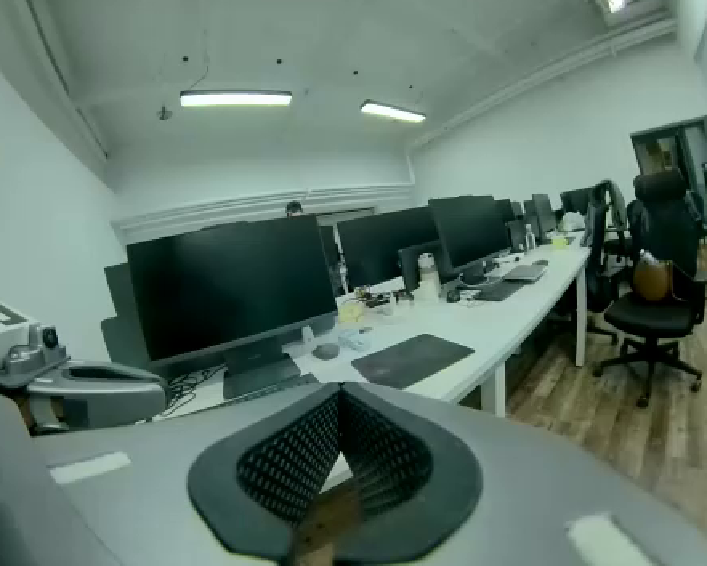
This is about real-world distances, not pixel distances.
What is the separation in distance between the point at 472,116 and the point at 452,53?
113.9 cm

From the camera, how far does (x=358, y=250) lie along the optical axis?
1277 millimetres

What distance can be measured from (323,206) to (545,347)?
3.496 metres

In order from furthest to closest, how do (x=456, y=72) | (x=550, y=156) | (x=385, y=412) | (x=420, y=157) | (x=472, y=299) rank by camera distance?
(x=420, y=157) > (x=456, y=72) > (x=550, y=156) > (x=472, y=299) > (x=385, y=412)

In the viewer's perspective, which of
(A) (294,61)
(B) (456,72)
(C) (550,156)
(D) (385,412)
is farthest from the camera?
(B) (456,72)

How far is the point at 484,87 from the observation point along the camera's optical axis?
2990mm

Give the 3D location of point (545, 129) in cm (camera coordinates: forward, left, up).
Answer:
(256.4, -279.3, 213.9)

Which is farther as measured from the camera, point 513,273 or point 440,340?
point 513,273

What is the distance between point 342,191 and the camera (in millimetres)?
3918

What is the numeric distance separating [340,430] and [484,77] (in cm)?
494.8

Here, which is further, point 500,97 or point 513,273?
point 500,97

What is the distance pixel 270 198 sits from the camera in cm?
335.6

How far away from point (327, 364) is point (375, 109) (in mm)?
3504

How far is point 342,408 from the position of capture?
0.333 feet

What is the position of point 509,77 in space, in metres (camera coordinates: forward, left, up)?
(2.627, -2.449, 3.089)

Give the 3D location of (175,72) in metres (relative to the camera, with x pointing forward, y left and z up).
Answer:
(1.761, 2.014, 2.377)

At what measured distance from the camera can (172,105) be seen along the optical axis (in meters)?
2.211

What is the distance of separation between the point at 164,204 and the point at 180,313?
332.5 centimetres

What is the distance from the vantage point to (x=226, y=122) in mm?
2979

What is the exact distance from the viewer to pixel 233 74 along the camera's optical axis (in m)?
2.165

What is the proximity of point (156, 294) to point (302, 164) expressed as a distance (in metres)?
3.737

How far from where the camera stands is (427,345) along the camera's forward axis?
638 millimetres

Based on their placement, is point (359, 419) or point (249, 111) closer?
point (359, 419)
